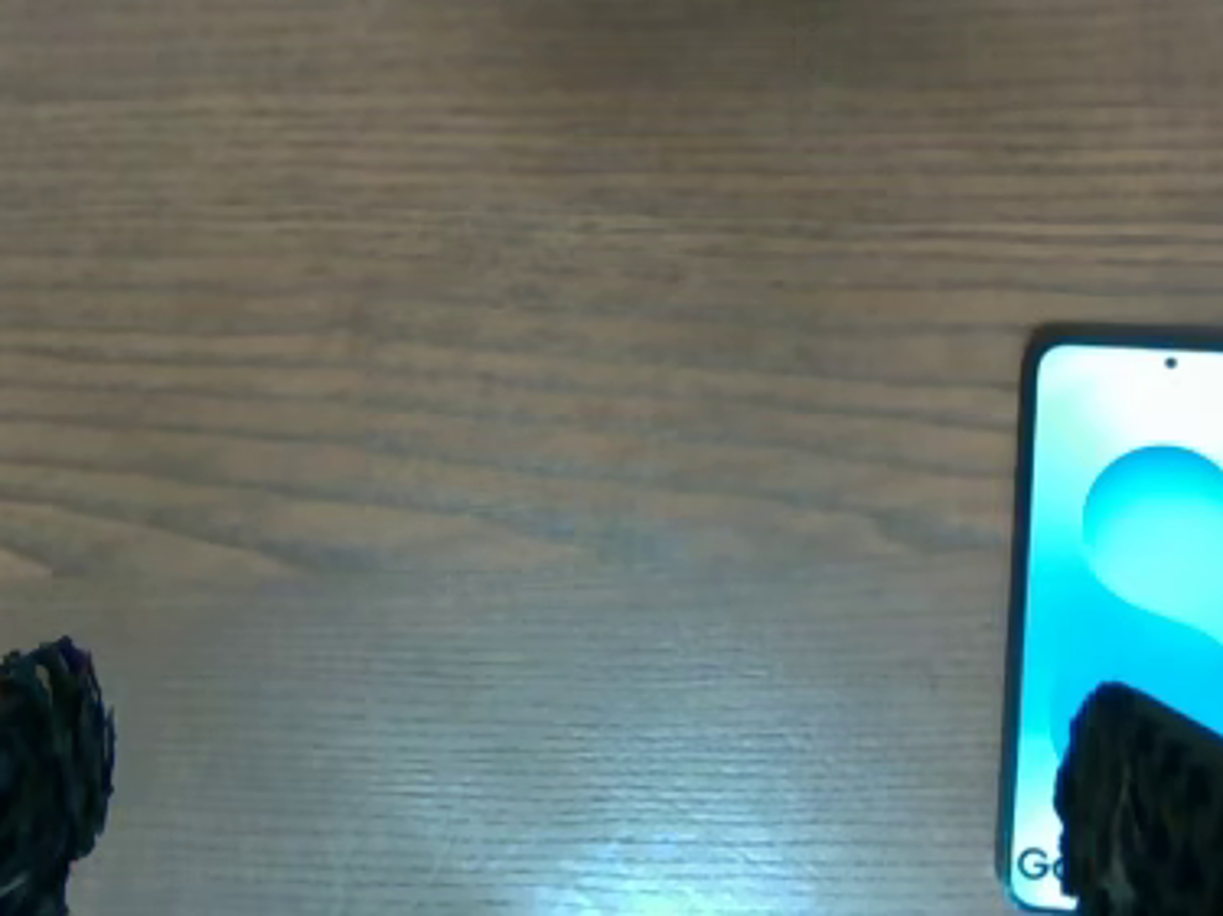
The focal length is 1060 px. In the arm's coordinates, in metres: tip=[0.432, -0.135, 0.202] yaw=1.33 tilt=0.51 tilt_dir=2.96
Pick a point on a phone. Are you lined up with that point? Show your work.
Phone: at (1156, 581)
Spot straight below the gripper: (598, 533)
Offset right in the image ≈ 0.153 m
Offset up in the image ≈ -0.010 m
Image right, in the arm's axes = (cos(yaw), sin(yaw)) = (cos(1.33), sin(1.33)) = (0.238, 0.971)
Image up, in the arm's axes = (-sin(yaw), cos(yaw)) = (-0.971, 0.238)
Move = offset right * image right + offset up * image up = 0.153 * (0.238, 0.971) + (-0.010) * (-0.971, 0.238) = (0.046, 0.146) m
New position = tip + move = (0.432, -0.135) + (0.046, 0.146) = (0.478, 0.011) m
Distance to move = sqrt(0.046^2 + 0.146^2) = 0.153 m
Lined up (within 0.02 m)? 0.153 >= 0.02, so no
